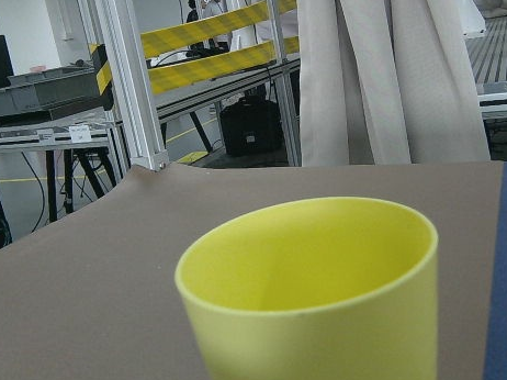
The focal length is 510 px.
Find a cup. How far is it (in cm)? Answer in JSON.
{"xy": [312, 291], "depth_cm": 18.6}
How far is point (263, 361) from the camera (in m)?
0.122
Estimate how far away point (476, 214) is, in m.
0.352
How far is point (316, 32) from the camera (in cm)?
102.7
